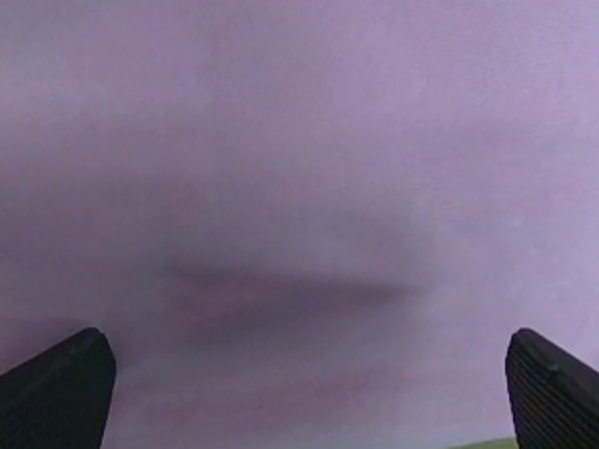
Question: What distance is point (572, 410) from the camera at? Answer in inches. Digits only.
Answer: 4.2

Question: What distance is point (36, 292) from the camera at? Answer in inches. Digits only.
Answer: 5.9

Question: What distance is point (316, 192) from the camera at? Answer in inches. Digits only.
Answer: 6.1

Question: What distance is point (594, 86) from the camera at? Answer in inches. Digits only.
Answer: 6.5

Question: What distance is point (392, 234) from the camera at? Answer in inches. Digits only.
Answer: 6.4

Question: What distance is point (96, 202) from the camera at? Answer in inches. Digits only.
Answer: 5.7

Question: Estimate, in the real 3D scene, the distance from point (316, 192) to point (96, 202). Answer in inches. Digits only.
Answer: 1.6

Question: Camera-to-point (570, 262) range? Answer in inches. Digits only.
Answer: 7.0

